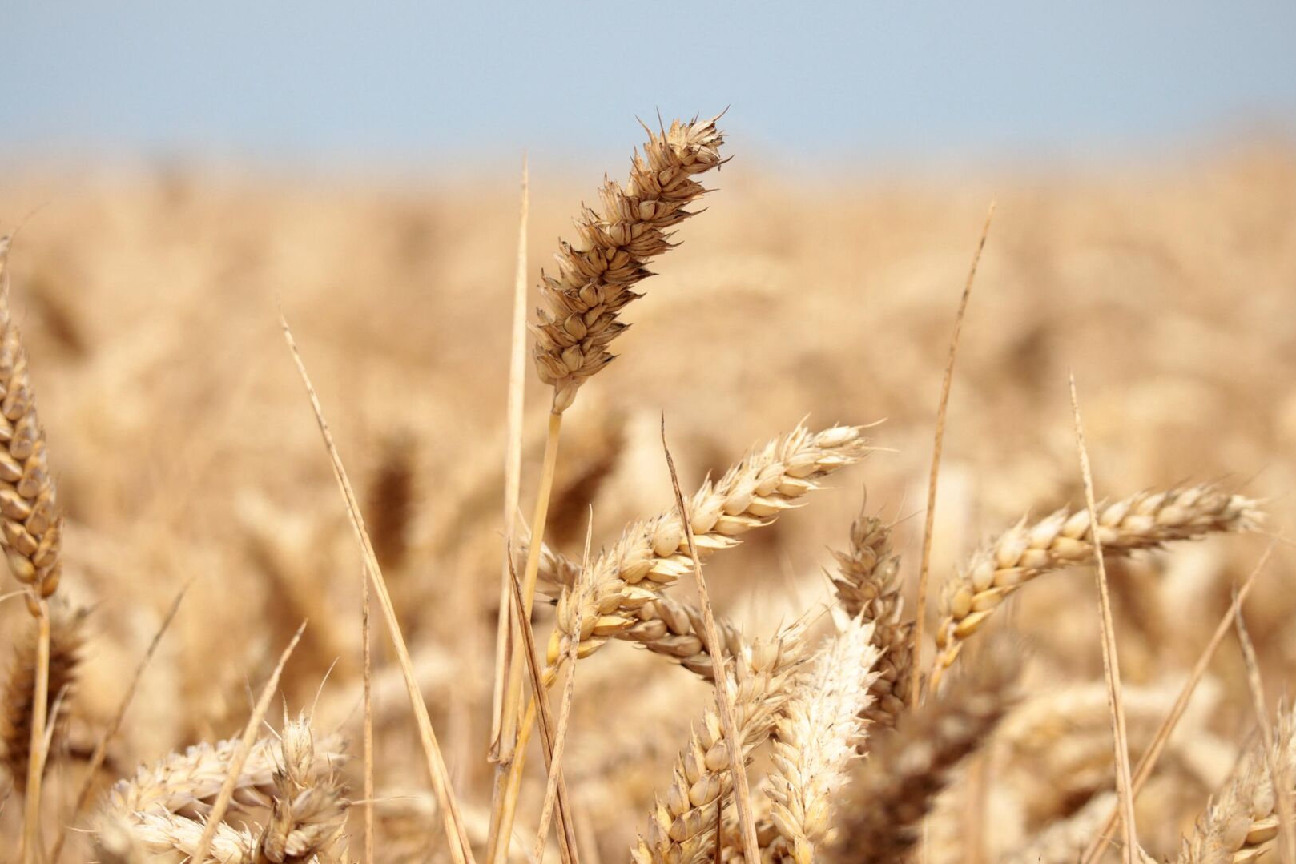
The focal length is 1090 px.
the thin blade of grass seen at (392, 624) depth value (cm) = 22.3
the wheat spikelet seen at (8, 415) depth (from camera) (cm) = 25.2
